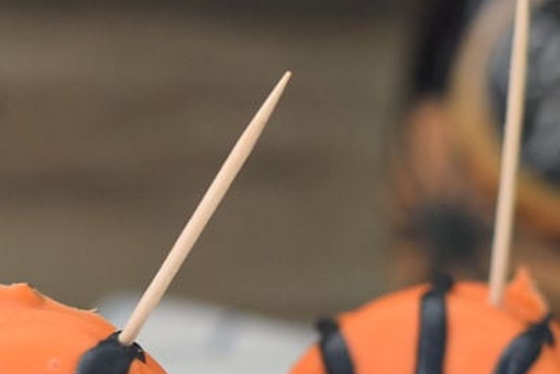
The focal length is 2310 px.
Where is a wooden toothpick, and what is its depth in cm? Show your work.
Location: (202, 214)
Edge pixels: (124, 342), (288, 72)
Size in the image = √((288 − 124)² + (342 − 72)²) = 316 px
Real size ≈ 4.3 cm
Depth = focal length × real size ÷ size in the image = 2310 × 4.3 ÷ 316 = 31.4 cm
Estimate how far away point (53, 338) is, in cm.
31.0
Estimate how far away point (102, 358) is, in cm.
31.0
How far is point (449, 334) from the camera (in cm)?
34.5
